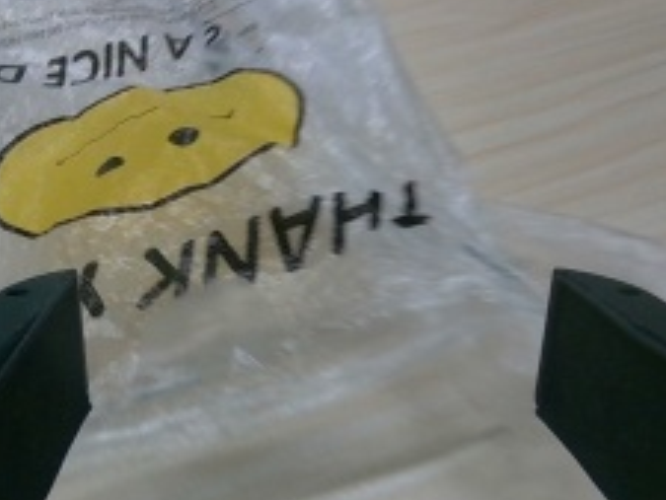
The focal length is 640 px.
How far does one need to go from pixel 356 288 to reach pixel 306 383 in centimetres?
3.1

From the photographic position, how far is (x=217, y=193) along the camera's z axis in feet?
0.638

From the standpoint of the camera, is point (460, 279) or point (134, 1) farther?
point (134, 1)

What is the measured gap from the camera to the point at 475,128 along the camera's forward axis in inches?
8.50

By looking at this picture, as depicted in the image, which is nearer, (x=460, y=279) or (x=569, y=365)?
(x=569, y=365)

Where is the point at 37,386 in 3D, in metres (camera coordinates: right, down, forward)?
(-0.038, 0.018, 0.079)

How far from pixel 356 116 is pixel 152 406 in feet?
0.386

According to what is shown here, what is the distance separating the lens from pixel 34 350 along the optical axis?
7.9 cm

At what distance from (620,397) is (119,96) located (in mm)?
189

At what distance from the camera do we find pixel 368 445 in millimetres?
150

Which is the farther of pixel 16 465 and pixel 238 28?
pixel 238 28

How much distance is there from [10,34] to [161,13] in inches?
2.39

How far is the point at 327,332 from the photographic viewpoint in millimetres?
168

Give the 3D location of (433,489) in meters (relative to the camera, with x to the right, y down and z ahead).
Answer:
(0.022, 0.053, 0.145)

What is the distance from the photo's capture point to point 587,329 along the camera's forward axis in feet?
0.315

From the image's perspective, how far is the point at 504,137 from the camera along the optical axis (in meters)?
0.214

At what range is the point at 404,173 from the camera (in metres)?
0.203

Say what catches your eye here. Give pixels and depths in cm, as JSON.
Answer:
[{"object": "bag", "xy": [122, 202], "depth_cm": 19.1}]
